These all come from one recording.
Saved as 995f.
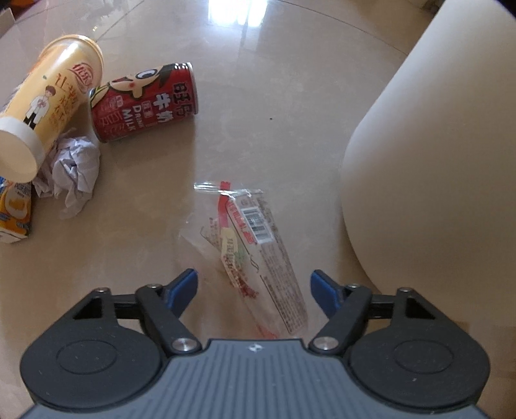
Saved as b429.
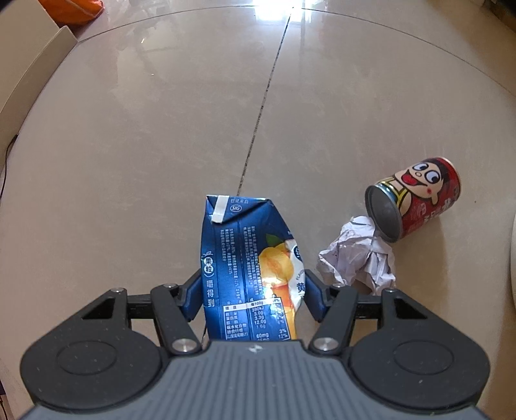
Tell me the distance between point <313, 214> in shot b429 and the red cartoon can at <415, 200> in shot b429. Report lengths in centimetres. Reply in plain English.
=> In the real scene, point <313, 214> in shot b429 and the red cartoon can at <415, 200> in shot b429 are separated by 8.4 cm, point to point.
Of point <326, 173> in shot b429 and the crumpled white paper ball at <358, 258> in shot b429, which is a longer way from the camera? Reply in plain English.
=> Given point <326, 173> in shot b429 and the crumpled white paper ball at <358, 258> in shot b429, the farther one from the lens is point <326, 173> in shot b429.
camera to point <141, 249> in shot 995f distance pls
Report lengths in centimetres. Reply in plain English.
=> From the lens, point <141, 249> in shot 995f is about 16.4 cm away.
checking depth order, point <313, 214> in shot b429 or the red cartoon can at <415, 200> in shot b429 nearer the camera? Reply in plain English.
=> Point <313, 214> in shot b429 and the red cartoon can at <415, 200> in shot b429 differ in depth, and the closer of them is the red cartoon can at <415, 200> in shot b429.
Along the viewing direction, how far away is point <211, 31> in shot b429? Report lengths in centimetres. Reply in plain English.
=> The distance from the camera to point <211, 31> in shot b429 is 26.9 cm.
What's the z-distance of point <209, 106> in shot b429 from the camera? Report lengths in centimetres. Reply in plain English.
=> The range from the camera to point <209, 106> in shot b429 is 23.0 cm.
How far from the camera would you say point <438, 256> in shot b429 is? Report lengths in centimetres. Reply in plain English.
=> In camera coordinates, point <438, 256> in shot b429 has a depth of 17.5 cm.
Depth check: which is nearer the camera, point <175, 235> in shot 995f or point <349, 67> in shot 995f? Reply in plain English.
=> Between point <175, 235> in shot 995f and point <349, 67> in shot 995f, the one closer to the camera is point <175, 235> in shot 995f.
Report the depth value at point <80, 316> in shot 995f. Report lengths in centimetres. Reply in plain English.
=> Along the camera's viewing axis, point <80, 316> in shot 995f is 6.9 cm out.
